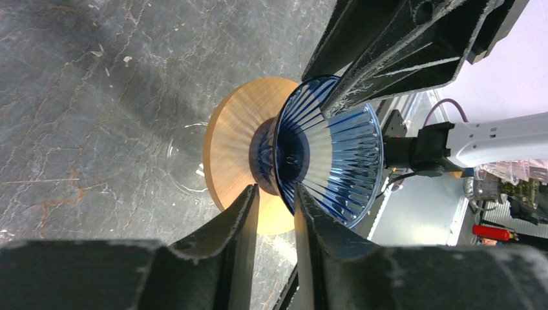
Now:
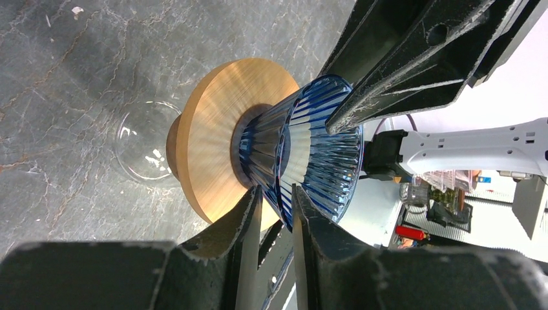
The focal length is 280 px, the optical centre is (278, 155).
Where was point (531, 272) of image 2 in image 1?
on the gripper
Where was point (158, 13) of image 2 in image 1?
[191, 48]
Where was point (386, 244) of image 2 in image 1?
[454, 245]
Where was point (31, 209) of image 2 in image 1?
[106, 222]
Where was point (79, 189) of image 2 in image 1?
[140, 204]
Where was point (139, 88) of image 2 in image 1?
[181, 114]
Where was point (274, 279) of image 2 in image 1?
hidden
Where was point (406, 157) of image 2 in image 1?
[454, 151]
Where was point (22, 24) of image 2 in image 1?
[90, 78]
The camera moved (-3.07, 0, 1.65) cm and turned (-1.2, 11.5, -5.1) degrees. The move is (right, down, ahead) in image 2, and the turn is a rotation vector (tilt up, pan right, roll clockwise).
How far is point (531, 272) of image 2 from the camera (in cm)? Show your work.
In image 1: it moves with the camera, so can't triangulate
Depth by eye ≈ 3.1 cm
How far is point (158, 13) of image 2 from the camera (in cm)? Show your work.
In image 1: (191, 48)
Lens distortion: small
With the camera's turn undone = (191, 48) rotated by (1.2, -11.5, 5.1) degrees = (135, 21)
Parallax in x = 135 - 158 = -23 px
Pixels from centre = 135 - 278 = -143 px
Depth = (focal length * move right - pixels from centre * move ahead) / parallax = (280 * (-3.07) - (-143) * 1.65) / (-23) = (-859.6 - (-235.95)) / (-23) = -623.65 / (-23) = 27.1 cm
